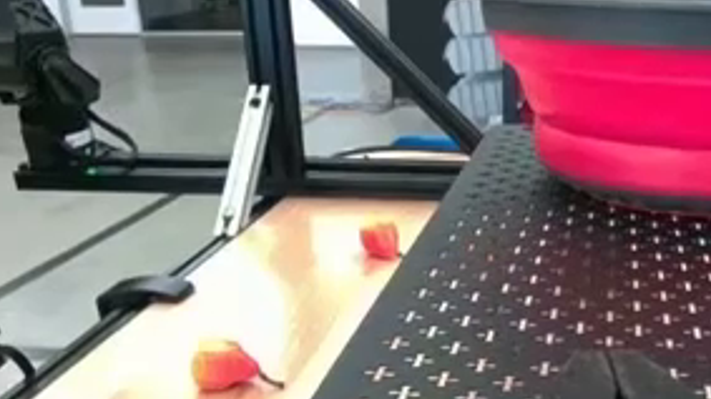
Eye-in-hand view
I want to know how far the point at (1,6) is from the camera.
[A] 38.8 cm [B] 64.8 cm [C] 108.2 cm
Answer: [C]
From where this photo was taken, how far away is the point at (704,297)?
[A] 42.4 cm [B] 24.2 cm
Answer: [B]
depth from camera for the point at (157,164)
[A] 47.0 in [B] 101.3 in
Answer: [A]
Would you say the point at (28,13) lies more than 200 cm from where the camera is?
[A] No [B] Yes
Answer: [A]
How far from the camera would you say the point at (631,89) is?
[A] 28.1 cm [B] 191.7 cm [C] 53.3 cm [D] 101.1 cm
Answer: [A]
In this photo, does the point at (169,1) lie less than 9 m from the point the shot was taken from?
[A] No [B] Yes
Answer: [B]
